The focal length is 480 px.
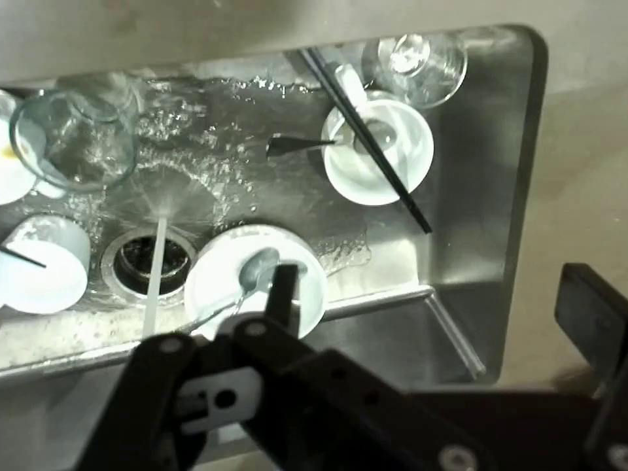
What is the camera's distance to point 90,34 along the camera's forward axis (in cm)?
27.4

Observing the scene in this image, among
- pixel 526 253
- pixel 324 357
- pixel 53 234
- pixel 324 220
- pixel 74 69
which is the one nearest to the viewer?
pixel 324 357

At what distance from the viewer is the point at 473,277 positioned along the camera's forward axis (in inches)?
20.56

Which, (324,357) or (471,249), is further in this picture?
(471,249)

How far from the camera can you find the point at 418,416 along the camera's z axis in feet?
0.251

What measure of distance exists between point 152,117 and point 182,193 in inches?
3.48

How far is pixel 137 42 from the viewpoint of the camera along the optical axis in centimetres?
28.0

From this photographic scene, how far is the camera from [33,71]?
0.917 feet

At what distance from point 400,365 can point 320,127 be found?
31.1cm

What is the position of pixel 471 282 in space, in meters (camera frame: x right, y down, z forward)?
(0.178, 0.053, 0.532)

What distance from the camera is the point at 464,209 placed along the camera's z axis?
1.658ft

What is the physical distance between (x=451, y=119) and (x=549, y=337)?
0.820 feet

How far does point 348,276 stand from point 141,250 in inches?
10.04

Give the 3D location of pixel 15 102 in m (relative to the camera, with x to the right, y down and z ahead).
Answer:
(-0.242, -0.108, 0.406)

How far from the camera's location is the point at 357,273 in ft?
2.072

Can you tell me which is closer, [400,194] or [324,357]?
[324,357]

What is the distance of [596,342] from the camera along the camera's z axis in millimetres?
133
